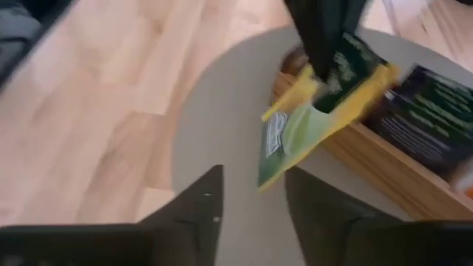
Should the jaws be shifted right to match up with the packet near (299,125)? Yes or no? Yes.
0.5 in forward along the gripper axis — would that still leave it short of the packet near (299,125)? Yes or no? Yes.
